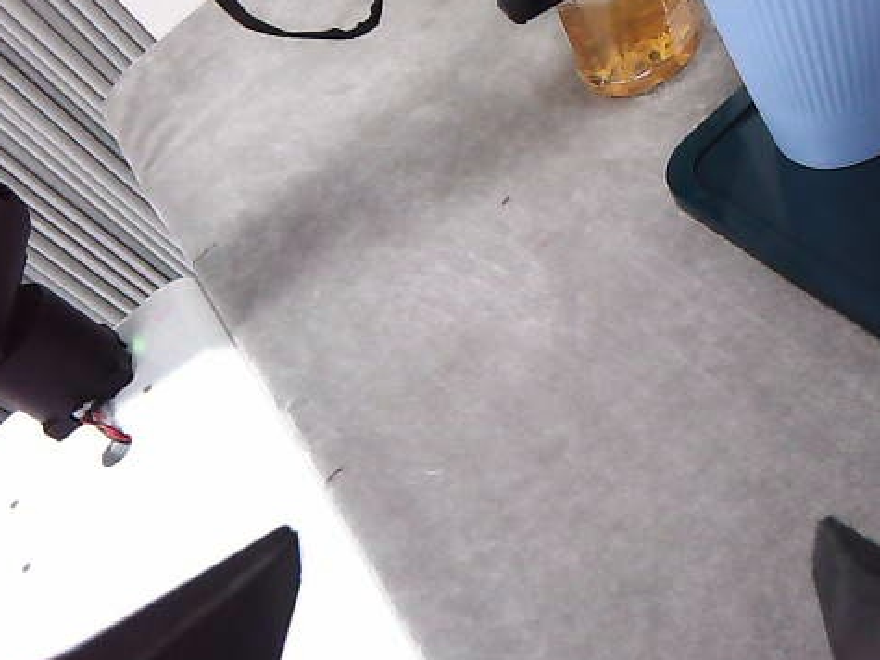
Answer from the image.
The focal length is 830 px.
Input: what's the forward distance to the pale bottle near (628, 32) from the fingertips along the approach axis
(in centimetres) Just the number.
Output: 30.9
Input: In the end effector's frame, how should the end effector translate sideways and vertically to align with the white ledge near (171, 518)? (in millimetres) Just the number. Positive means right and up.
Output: [-180, -146]
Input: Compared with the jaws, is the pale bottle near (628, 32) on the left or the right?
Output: right
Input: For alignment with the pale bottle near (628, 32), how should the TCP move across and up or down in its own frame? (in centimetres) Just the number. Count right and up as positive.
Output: [3.4, 6.8]
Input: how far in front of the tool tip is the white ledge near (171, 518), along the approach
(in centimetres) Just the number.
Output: 23.6
